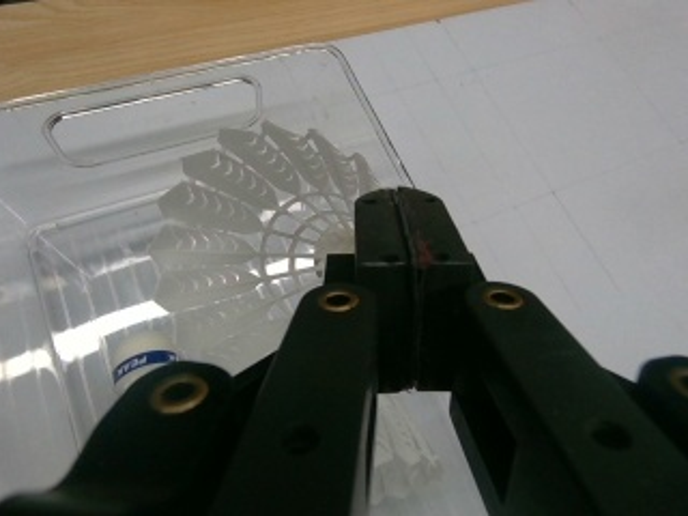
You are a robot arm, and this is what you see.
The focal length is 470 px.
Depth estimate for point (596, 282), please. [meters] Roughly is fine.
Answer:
0.26 meters
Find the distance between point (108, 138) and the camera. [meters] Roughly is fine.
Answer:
0.26 meters
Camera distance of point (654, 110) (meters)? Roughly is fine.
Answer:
0.32 meters
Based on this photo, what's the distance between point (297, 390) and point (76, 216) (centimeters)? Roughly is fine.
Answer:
22 centimeters
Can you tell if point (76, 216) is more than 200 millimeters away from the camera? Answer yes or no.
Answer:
Yes
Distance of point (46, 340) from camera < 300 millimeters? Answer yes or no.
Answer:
Yes
